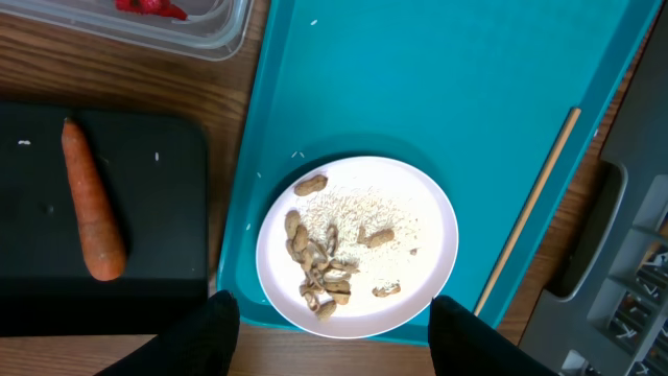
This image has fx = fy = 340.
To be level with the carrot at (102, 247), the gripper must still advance 146 millimeters.
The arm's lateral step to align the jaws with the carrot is 182 millimeters left.
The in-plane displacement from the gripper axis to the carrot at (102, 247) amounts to 182 millimeters left and 85 millimeters down.
